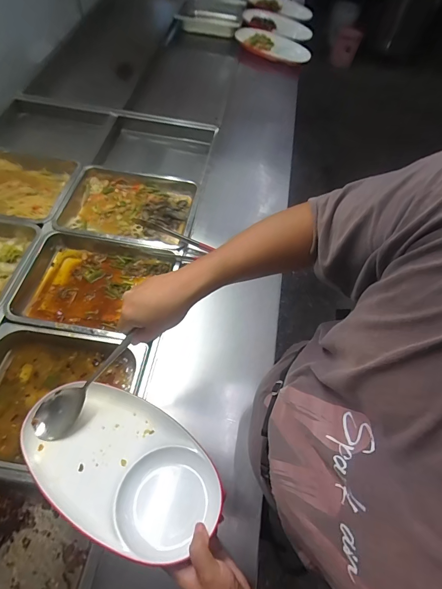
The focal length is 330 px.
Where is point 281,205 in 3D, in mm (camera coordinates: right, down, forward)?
(222, -329, 1203)

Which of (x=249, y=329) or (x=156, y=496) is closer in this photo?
(x=156, y=496)

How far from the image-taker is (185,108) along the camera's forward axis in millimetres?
1332

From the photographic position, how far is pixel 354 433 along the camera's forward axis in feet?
1.022

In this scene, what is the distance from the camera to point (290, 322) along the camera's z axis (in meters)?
1.624

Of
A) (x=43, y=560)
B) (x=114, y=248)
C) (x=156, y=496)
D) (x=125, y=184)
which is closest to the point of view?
(x=156, y=496)

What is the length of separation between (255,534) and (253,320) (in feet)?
1.290

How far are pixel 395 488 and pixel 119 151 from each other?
4.171 feet

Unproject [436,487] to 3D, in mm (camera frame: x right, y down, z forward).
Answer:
(147, 132, 222)

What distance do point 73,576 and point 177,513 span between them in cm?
26.1

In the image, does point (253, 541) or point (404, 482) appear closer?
point (404, 482)

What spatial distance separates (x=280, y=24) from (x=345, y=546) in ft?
6.230

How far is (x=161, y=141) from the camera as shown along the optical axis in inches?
45.74

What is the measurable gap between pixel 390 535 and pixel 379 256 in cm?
22.2

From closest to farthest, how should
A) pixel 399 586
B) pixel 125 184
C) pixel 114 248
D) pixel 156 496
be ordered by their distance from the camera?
pixel 399 586 < pixel 156 496 < pixel 114 248 < pixel 125 184

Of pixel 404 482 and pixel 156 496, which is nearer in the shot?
pixel 404 482

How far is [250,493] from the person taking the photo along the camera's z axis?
583 mm

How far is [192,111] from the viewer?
131.7cm

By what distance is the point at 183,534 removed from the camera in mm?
422

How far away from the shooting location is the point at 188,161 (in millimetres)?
1182

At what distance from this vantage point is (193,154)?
1164mm

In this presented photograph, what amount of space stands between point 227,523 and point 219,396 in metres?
0.211

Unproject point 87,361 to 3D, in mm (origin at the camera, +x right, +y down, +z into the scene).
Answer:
(-288, 145, 703)
